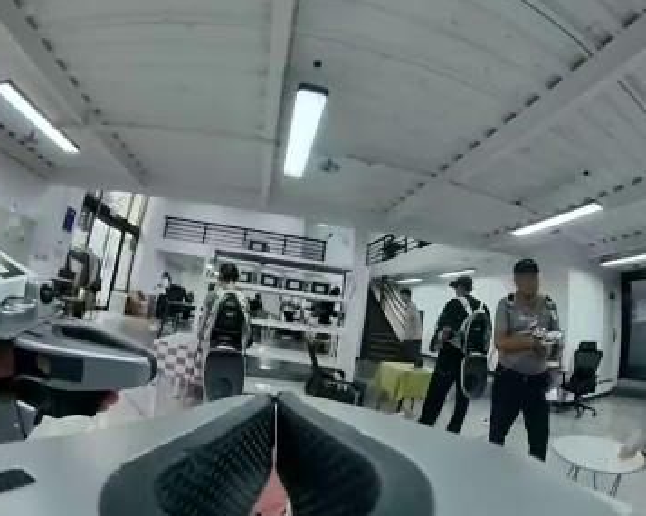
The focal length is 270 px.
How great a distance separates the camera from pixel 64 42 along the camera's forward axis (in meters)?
1.294

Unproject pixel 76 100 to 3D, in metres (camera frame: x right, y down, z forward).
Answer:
(-2.455, -1.669, 1.918)

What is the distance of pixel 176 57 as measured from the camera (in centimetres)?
170.0

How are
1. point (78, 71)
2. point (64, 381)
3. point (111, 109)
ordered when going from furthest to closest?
point (111, 109) > point (78, 71) > point (64, 381)

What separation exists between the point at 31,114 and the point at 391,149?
368.9cm

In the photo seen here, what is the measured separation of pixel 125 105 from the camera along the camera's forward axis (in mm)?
2212

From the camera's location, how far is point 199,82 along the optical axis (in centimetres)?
200.3

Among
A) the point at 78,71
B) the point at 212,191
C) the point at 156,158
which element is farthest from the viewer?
the point at 212,191

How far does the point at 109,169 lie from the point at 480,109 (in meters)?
5.076

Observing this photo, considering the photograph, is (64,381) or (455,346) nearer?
(64,381)

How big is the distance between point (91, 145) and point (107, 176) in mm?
925

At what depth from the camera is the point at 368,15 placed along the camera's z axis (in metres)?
1.413

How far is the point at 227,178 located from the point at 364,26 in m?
2.921

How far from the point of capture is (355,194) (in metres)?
4.031

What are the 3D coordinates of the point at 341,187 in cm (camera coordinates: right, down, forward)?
(26.8, -99.1, 385.8)

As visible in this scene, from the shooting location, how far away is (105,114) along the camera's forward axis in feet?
7.595

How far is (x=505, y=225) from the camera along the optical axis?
4.319 metres

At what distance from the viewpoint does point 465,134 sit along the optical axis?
2.447 metres

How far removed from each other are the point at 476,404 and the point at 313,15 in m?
5.439

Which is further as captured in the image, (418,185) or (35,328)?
(418,185)

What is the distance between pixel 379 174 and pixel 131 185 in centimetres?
387.9

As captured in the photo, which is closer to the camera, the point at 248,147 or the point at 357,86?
the point at 357,86

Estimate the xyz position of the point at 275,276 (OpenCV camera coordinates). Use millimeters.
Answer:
(-627, 247, 3665)
